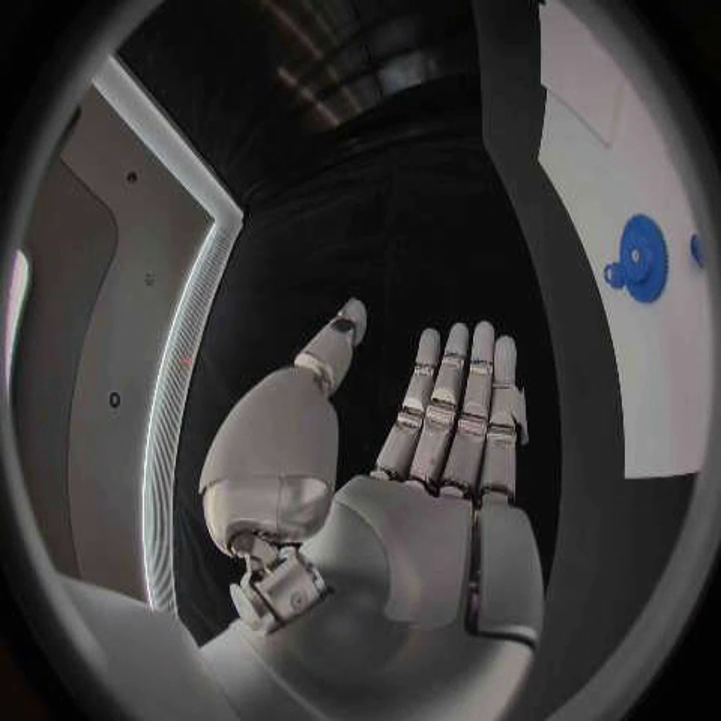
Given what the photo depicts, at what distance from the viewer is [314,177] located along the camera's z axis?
1.148 meters

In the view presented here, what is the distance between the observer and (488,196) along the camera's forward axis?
0.668m

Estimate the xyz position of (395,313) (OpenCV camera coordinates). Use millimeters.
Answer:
(111, -132, 691)

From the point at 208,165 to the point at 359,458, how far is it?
1.978 meters

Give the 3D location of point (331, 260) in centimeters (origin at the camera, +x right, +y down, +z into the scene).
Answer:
(-14.5, -36.1, 87.0)

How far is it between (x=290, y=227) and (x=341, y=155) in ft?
1.670

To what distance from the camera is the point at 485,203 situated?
66.4 centimetres

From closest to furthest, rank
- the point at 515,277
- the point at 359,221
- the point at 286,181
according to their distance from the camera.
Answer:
the point at 515,277
the point at 359,221
the point at 286,181

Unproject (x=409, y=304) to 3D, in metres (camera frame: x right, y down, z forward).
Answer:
(0.157, -0.156, 0.680)

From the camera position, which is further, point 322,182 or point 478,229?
point 322,182

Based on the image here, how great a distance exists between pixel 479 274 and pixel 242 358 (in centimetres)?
108.9

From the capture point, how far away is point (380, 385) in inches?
25.39

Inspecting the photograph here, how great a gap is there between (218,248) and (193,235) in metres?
0.224

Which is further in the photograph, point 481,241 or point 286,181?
point 286,181

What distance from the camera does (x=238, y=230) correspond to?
136.7cm

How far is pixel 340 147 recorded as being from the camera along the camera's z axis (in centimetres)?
106.9

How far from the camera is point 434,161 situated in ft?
2.686

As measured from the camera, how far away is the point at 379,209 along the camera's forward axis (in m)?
0.851

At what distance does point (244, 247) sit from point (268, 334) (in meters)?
0.781

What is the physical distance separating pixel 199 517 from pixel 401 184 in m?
1.792

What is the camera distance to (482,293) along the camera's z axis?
59.3cm

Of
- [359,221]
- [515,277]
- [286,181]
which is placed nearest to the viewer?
[515,277]
